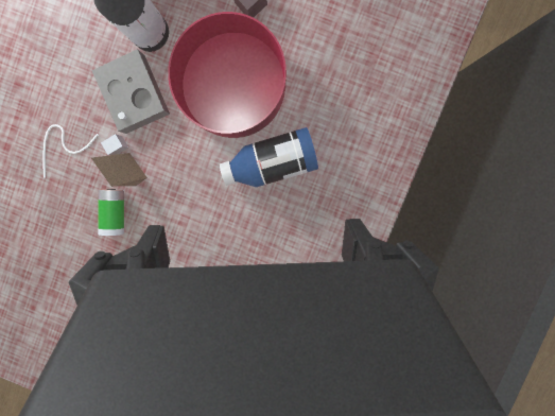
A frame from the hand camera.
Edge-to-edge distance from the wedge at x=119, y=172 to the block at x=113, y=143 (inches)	0.3 inches
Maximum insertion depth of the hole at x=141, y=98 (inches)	0.4 inches
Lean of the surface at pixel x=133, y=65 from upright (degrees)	90°
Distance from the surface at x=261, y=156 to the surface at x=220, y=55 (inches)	6.3 inches
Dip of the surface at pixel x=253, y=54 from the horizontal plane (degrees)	0°
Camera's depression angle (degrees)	86°
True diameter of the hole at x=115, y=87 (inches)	0.8 inches
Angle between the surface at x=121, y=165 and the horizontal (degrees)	74°
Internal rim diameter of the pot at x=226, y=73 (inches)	5.5 inches
